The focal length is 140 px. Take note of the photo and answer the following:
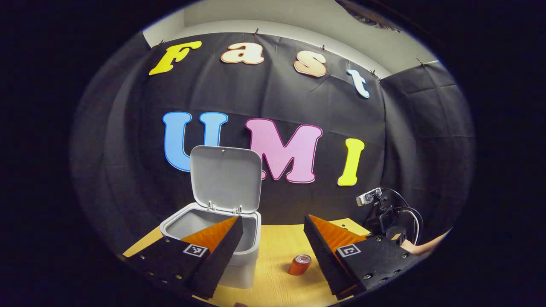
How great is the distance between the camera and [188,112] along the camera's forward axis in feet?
1.672

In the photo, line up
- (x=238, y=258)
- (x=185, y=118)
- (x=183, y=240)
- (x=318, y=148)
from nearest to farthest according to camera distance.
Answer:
1. (x=183, y=240)
2. (x=238, y=258)
3. (x=185, y=118)
4. (x=318, y=148)

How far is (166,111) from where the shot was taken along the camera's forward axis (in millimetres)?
481

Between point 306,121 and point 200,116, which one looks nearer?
point 200,116

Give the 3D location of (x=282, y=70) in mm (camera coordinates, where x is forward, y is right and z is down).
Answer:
(572, 46, -510)

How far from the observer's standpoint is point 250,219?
1.082ft

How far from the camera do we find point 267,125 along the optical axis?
58.8 centimetres

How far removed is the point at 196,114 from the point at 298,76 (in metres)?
0.550

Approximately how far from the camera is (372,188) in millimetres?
722

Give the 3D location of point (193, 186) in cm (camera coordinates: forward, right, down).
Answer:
(32.2, -22.1, 9.2)

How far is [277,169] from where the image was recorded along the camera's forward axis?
0.618 metres

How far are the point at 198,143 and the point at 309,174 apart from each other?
0.547m

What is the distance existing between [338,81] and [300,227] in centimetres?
98.3

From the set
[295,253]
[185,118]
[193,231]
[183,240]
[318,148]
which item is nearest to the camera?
[183,240]

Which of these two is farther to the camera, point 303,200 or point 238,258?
point 303,200

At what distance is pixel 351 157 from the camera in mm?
669

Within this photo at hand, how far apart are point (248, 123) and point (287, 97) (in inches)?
9.19

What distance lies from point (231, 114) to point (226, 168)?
1.136 feet

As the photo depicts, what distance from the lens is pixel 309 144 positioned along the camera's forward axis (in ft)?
2.053

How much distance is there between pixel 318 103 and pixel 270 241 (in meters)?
0.806

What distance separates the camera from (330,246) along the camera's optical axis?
0.074 m

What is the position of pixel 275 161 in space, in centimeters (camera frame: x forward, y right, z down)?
(61.2, 1.0, 2.2)

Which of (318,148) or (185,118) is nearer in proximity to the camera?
(185,118)
